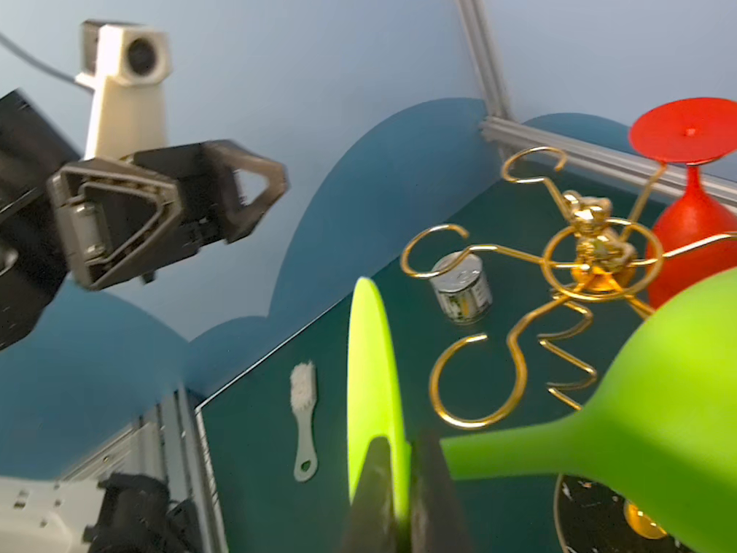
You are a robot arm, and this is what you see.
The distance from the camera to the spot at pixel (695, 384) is 4.6 inches.
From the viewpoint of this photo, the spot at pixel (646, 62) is 23.4 inches away.
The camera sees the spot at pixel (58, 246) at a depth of 13.7 inches.
